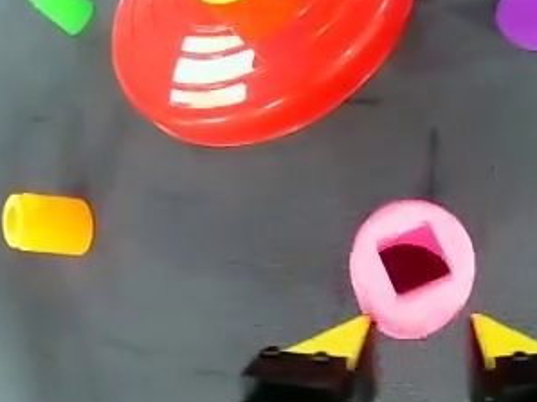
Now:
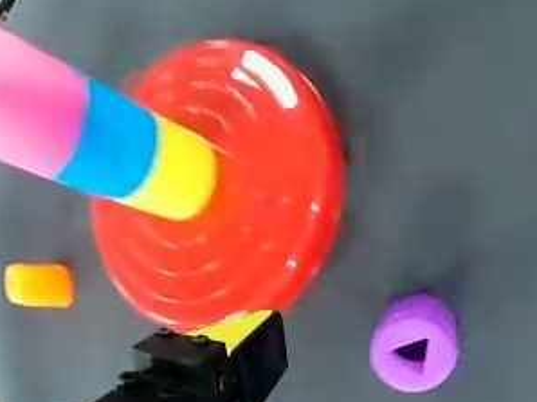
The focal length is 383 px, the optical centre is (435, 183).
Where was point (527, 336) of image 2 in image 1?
out of view
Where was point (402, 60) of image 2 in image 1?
out of view
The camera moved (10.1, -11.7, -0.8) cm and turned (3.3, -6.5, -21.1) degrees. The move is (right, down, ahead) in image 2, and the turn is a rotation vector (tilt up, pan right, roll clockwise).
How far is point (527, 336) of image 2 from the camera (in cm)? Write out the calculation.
Same point in image 1: out of view, so can't triangulate
Estimated depth ≈ 17.6 cm
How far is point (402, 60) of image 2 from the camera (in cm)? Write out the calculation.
Same point in image 1: out of view, so can't triangulate
Estimated depth ≈ 20.4 cm
